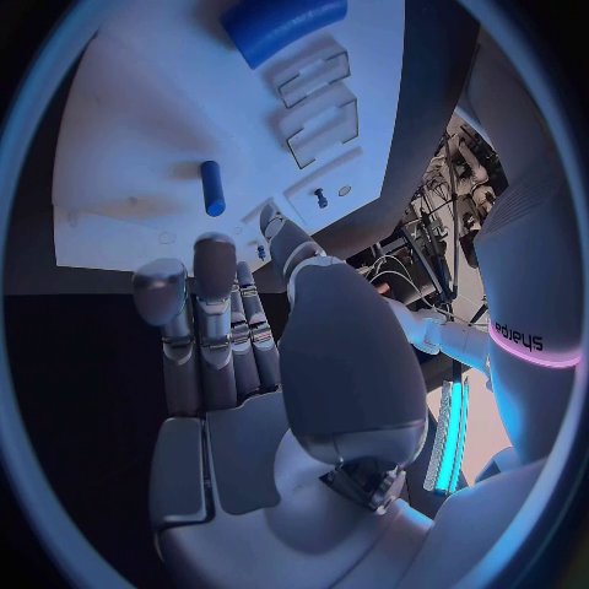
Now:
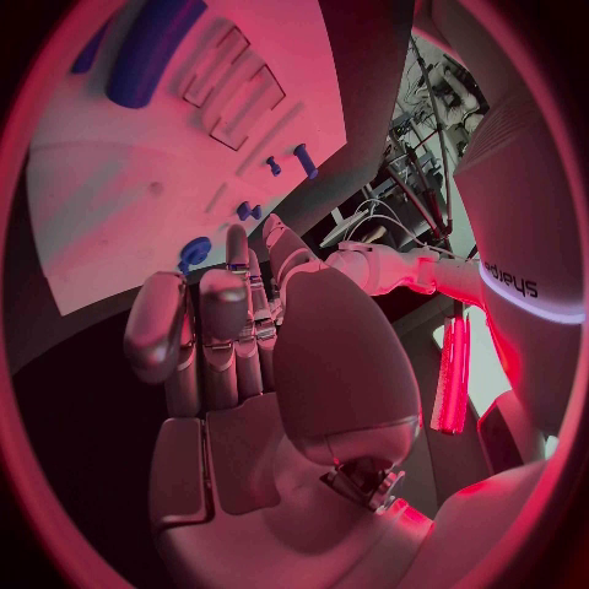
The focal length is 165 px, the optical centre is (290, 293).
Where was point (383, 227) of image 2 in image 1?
[387, 285]
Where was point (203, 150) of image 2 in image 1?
[267, 154]
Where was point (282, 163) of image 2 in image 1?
[329, 199]
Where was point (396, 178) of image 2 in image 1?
[409, 239]
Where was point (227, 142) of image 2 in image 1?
[297, 157]
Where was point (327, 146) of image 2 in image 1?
[364, 196]
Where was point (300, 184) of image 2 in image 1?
[330, 225]
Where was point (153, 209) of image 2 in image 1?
[196, 193]
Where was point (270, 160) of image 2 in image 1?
[319, 191]
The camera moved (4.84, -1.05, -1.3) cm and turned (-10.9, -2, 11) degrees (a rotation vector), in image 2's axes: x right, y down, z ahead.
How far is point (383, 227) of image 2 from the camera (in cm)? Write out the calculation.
Match in image 1: (387, 285)
Lens distortion: too large to triangulate
Depth by eye ≈ 145.4 cm
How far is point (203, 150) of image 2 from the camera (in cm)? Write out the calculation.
Match in image 1: (267, 154)
Lens distortion: too large to triangulate
Depth by eye ≈ 13.1 cm
